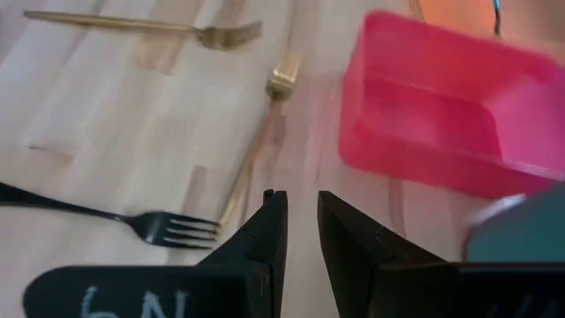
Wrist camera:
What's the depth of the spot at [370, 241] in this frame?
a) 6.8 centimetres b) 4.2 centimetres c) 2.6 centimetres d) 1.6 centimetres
a
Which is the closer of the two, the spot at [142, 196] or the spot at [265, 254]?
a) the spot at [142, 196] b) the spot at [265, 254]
b
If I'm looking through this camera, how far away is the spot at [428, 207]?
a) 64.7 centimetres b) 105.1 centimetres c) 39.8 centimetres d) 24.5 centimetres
d
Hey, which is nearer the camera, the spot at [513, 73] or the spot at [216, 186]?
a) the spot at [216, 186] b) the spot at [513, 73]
a
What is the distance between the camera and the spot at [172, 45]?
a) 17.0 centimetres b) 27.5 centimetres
b
